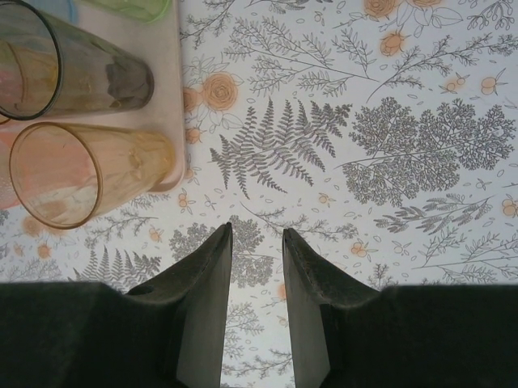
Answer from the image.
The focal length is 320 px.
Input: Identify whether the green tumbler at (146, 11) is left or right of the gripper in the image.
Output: Left
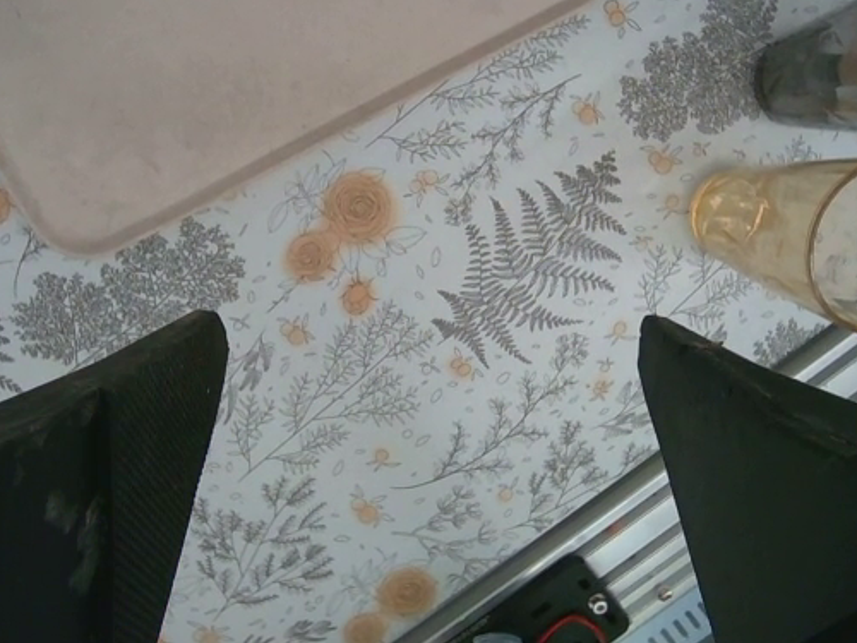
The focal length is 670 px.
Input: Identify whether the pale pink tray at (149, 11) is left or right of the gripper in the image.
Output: Left
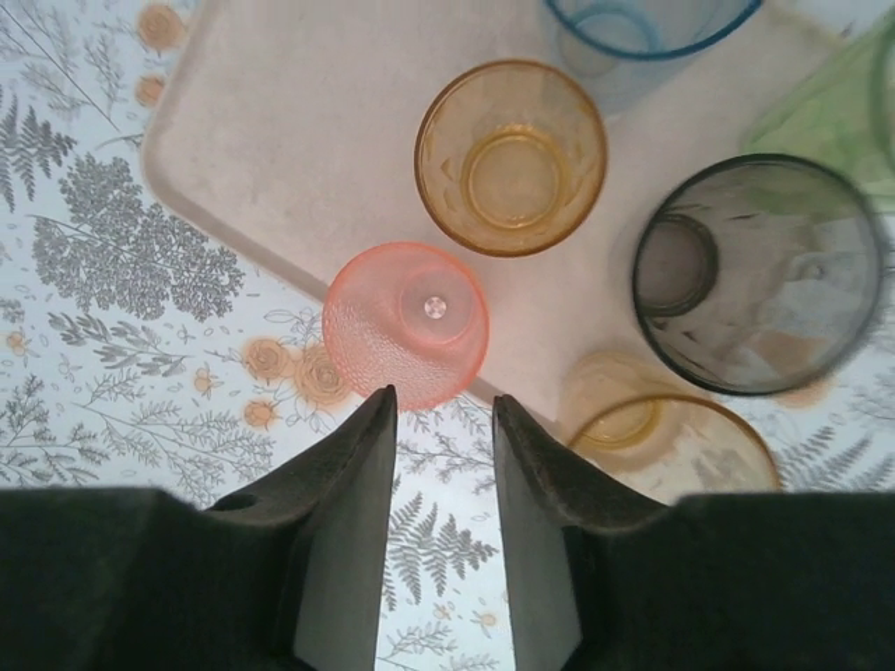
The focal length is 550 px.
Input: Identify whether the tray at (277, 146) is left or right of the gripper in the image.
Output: Left
